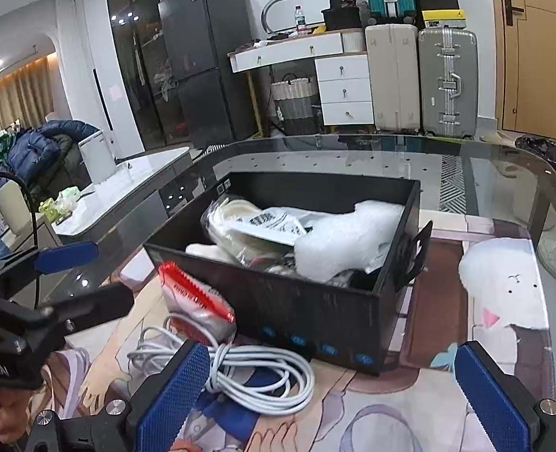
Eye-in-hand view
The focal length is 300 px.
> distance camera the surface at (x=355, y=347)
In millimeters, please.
Approximately 147 millimeters.
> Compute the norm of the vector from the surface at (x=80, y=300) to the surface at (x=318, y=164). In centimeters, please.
Approximately 48.7 centimeters.
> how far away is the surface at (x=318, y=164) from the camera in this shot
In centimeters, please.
Approximately 55.0 centimeters.
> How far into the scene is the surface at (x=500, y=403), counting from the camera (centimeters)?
Approximately 5.7 centimeters.
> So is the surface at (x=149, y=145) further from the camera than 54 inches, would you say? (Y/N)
Y.
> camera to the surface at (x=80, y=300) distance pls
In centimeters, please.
Approximately 11.8 centimeters.
